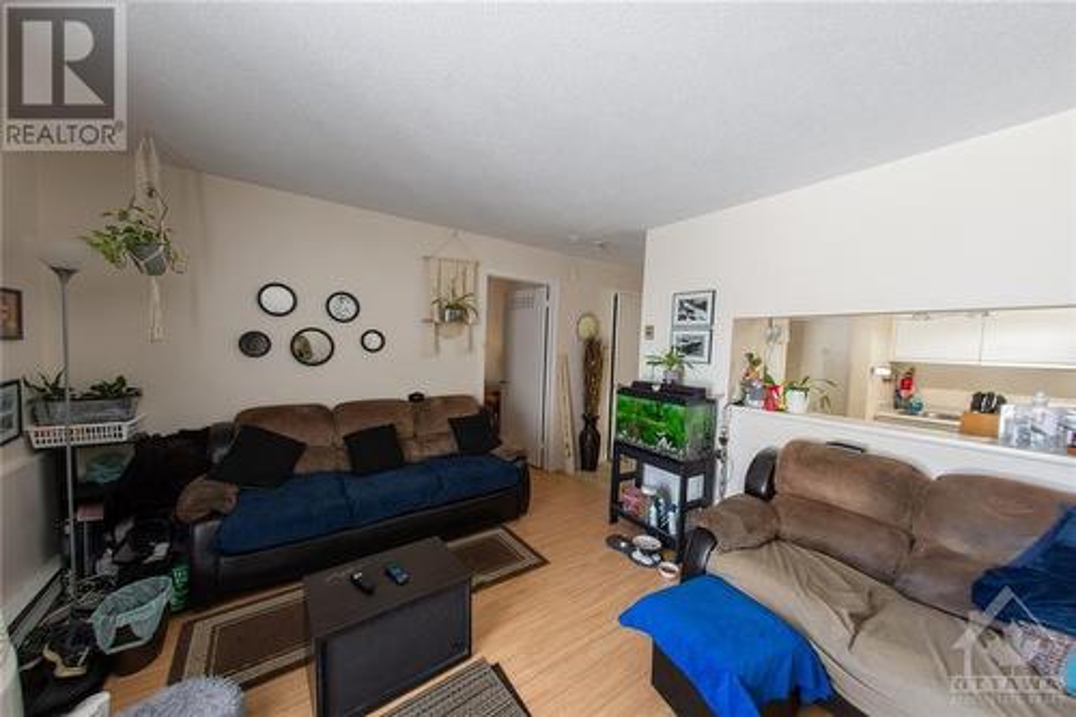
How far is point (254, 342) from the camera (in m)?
2.773
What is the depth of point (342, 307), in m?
3.113
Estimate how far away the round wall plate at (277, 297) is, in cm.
283.5
